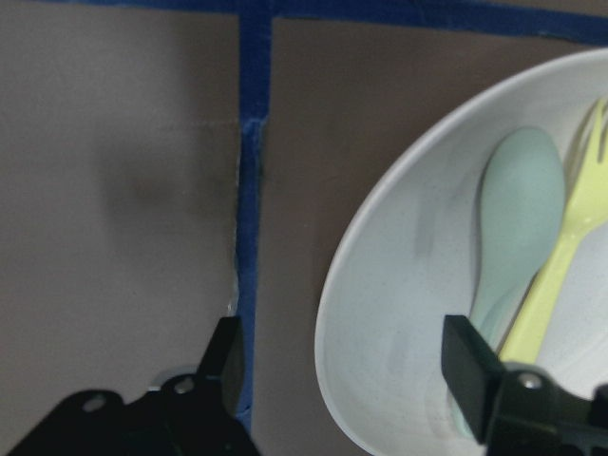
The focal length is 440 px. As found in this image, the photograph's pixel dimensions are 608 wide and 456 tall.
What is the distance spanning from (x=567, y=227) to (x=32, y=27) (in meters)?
0.198

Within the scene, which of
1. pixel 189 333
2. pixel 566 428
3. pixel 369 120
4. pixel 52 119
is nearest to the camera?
pixel 566 428

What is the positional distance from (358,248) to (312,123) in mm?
50

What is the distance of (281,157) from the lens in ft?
0.510

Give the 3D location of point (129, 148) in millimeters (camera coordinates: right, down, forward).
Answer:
(-58, -25, 143)

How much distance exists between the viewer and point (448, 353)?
5.65 inches

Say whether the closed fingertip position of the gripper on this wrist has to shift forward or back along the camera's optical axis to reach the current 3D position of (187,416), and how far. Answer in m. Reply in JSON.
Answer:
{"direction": "back", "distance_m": 0.067}

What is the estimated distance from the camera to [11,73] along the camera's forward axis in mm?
126

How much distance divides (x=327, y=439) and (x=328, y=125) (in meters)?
0.167

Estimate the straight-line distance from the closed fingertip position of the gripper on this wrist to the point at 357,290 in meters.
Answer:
0.024

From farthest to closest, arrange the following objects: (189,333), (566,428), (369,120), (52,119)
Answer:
(189,333) > (369,120) > (52,119) > (566,428)

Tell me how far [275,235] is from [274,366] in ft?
0.220

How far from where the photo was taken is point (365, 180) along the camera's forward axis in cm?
16.7

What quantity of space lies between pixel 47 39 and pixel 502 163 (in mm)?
153

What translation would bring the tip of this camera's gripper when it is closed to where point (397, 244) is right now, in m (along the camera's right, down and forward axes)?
(0.023, -0.031, 0.019)

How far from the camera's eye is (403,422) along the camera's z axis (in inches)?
8.40

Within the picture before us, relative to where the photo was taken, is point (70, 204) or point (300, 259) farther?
point (300, 259)

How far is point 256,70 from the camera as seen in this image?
0.141 metres

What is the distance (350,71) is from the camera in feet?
0.485

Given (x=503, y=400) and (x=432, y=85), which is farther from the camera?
(x=432, y=85)

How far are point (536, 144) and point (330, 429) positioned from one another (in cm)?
16.8

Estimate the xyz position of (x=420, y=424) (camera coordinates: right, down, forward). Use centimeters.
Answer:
(5.4, 9.8, 21.9)

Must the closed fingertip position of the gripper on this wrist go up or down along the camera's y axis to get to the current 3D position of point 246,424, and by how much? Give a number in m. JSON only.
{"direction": "down", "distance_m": 0.056}

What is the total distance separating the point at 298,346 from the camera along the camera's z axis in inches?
7.78

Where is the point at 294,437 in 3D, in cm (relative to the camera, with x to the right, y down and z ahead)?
(-0.9, 10.7, 22.6)

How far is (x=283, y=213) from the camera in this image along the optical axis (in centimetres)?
16.5

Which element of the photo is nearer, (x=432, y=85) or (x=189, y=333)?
(x=432, y=85)
